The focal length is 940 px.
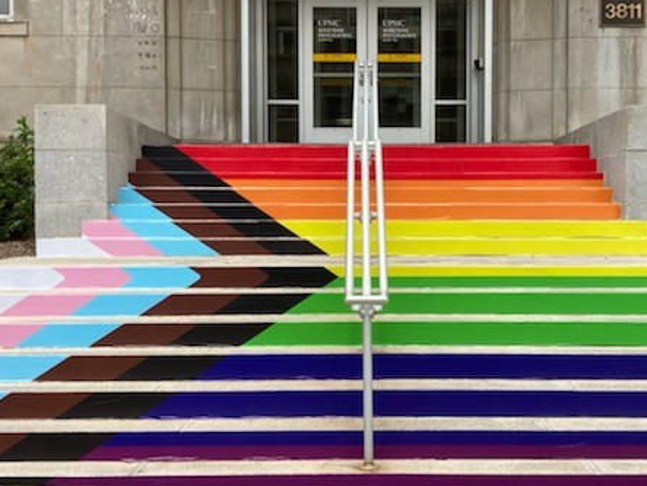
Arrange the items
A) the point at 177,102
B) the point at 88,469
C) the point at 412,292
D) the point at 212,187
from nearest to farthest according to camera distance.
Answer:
the point at 88,469, the point at 412,292, the point at 212,187, the point at 177,102

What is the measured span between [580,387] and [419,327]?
4.01ft

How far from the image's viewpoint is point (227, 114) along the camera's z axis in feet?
47.7

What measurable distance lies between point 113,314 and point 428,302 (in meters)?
2.36

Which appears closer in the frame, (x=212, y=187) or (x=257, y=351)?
(x=257, y=351)

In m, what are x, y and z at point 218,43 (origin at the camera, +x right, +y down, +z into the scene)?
(-1.60, -3.06, 14.45)

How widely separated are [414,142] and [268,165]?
14.9ft

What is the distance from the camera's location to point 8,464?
5752 mm

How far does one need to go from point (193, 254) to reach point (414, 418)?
138 inches

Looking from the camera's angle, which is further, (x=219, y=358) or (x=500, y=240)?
(x=500, y=240)

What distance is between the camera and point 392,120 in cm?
1548

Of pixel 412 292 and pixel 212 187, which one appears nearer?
pixel 412 292

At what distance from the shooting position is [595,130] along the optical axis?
35.8 feet

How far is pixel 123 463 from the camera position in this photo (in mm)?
5748

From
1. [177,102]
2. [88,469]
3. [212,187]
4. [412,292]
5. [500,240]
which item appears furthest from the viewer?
[177,102]

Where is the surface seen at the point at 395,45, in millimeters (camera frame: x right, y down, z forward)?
(1189, -3263, 15452)

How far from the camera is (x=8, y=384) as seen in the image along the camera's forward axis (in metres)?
6.42

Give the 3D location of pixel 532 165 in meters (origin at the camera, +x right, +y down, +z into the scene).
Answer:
(2.50, -0.93, 11.08)

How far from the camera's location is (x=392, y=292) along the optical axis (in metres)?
7.23

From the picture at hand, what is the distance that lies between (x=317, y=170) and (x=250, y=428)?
568 cm

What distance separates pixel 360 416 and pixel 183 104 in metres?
9.29

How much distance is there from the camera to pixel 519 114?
46.9 feet

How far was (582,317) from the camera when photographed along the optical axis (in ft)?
22.2
